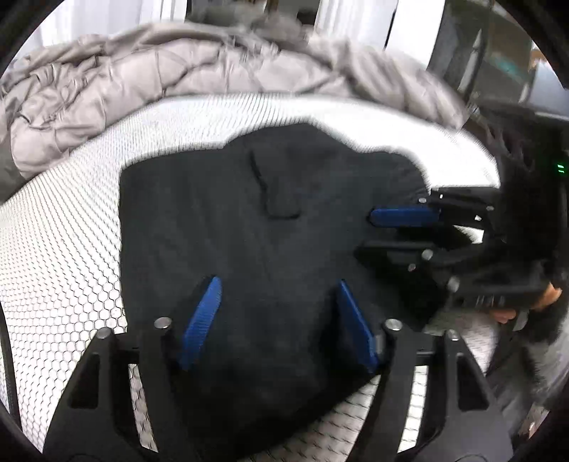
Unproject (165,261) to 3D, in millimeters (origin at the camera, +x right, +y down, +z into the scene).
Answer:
(-82, 23, 145)

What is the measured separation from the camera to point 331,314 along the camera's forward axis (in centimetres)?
13.5

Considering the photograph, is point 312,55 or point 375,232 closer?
point 375,232

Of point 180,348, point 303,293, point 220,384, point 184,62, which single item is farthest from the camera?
point 184,62

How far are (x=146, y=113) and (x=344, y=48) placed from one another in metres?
0.541

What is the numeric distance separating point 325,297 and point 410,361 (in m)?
0.086

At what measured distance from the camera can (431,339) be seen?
0.066 m

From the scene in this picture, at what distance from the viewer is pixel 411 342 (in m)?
0.064

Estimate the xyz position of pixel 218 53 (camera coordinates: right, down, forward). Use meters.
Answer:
(-0.149, -0.443, 0.412)

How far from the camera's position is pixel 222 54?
1.356ft

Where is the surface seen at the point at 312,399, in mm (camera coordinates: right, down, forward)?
(21, 105, 103)

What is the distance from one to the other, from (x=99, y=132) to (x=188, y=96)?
0.732 feet

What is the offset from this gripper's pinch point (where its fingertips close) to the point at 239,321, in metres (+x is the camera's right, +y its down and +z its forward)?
(-0.024, 0.024, -0.001)

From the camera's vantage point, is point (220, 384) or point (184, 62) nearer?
point (220, 384)

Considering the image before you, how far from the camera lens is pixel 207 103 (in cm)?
42.9

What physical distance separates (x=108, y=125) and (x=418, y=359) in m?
0.571

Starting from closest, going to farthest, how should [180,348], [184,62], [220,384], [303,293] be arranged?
1. [180,348]
2. [220,384]
3. [303,293]
4. [184,62]

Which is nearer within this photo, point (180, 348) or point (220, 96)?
point (180, 348)

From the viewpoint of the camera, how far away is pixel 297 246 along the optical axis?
6.25 inches

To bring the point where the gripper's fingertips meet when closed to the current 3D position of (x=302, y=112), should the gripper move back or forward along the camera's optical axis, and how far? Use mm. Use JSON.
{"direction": "forward", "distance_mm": 313}

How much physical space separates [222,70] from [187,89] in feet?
0.316

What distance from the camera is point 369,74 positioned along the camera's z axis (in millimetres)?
448

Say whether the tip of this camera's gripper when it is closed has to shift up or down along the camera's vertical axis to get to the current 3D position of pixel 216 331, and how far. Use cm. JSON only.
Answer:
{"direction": "down", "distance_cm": 3.0}

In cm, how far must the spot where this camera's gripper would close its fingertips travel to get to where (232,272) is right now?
3.3

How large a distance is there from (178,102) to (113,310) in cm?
45.9

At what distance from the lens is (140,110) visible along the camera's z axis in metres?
0.371

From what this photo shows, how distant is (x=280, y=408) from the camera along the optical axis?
9.3 cm
